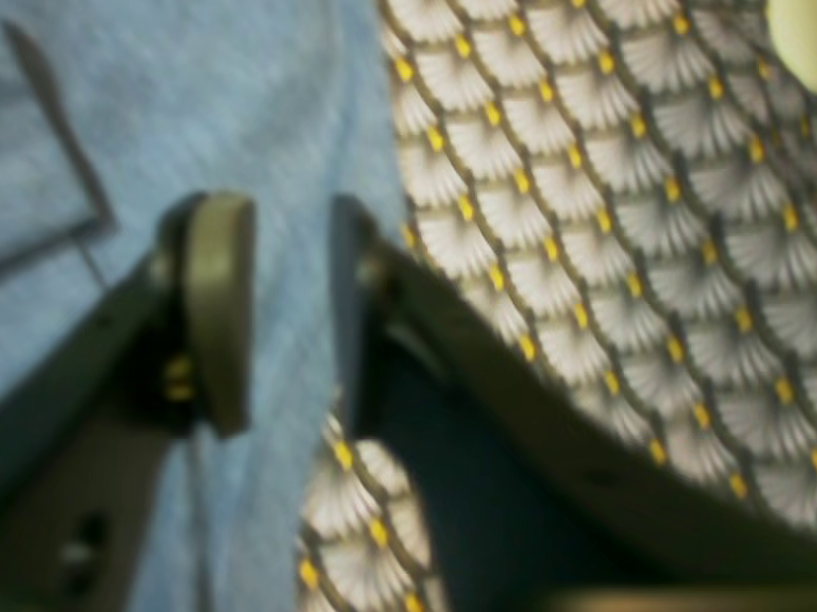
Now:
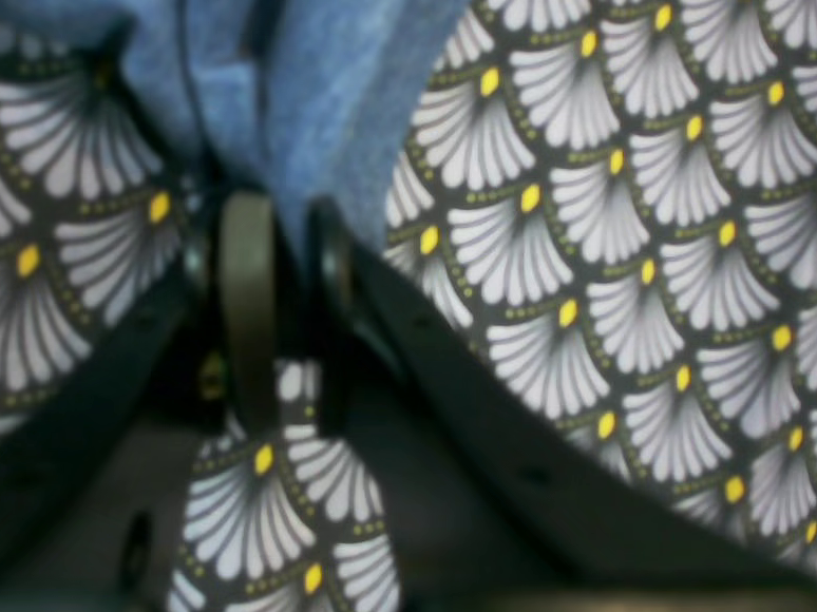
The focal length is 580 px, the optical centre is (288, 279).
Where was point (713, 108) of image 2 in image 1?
out of view
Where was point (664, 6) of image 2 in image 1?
out of view
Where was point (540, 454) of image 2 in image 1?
on the gripper
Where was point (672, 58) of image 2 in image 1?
out of view
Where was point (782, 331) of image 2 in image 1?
out of view
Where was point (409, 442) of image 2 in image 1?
on the gripper
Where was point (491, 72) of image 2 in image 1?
out of view
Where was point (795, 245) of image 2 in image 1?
out of view
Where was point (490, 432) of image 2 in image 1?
on the gripper
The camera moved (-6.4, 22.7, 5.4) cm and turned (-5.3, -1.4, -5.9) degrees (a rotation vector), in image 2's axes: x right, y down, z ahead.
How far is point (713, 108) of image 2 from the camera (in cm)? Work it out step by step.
Same point in image 1: out of view, so can't triangulate
Estimated depth ≈ 14.8 cm
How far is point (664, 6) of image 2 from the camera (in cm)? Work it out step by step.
Same point in image 1: out of view, so can't triangulate
Estimated depth ≈ 14.5 cm
